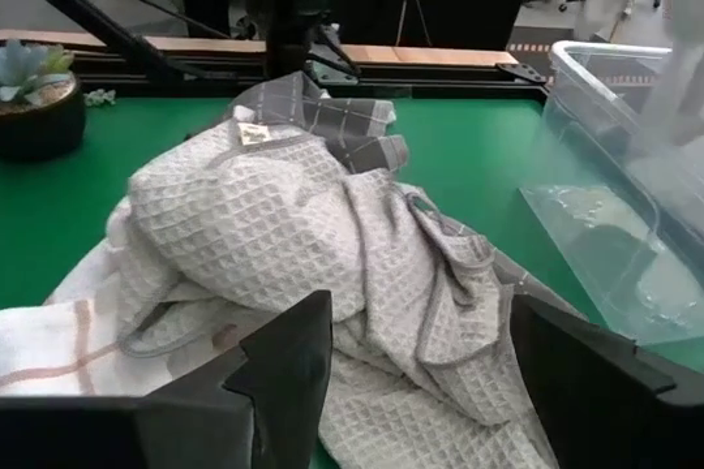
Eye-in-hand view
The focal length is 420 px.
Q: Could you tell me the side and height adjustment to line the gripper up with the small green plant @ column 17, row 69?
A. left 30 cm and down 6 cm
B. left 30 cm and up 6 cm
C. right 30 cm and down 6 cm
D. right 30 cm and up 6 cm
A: B
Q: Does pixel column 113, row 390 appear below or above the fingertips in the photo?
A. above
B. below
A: B
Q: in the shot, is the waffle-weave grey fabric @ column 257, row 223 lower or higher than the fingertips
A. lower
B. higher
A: B
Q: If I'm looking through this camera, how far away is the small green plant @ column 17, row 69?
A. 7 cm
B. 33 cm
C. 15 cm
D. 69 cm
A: B
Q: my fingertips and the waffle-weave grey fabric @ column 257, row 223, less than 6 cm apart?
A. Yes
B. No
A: B
